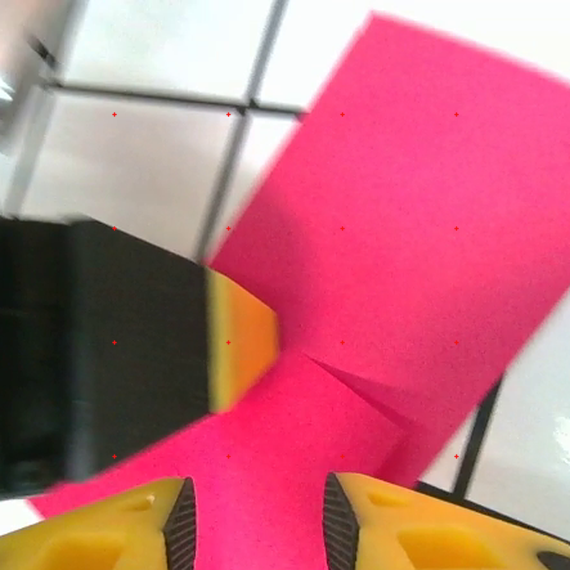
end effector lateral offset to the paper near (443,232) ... Right 5.3 cm.
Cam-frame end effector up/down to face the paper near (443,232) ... Up.
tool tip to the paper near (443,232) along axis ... 7.2 cm.
